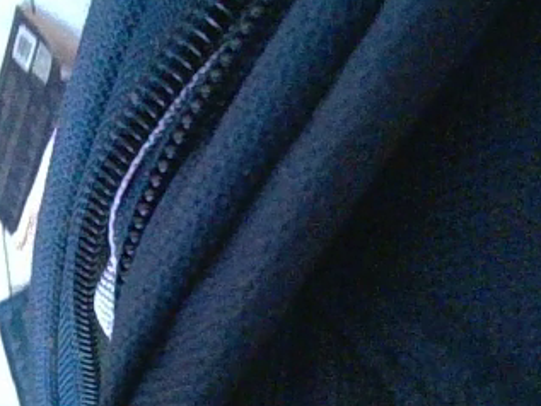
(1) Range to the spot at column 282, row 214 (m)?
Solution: 0.073 m.
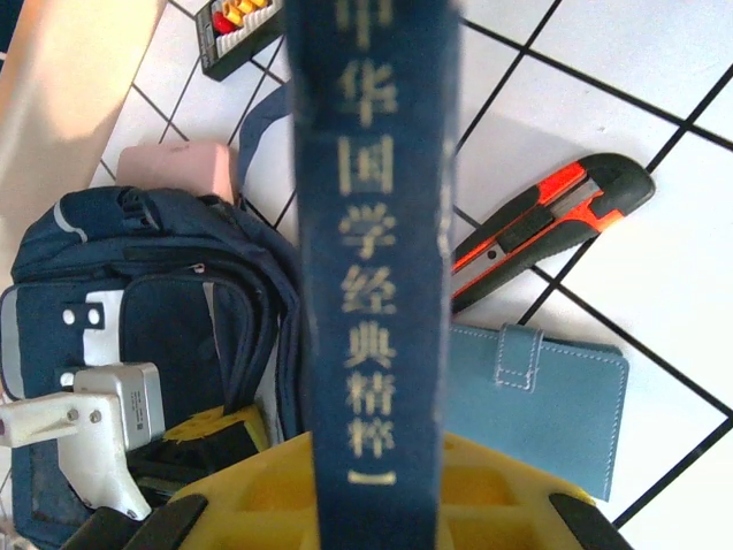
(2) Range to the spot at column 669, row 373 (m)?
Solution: 0.221 m.
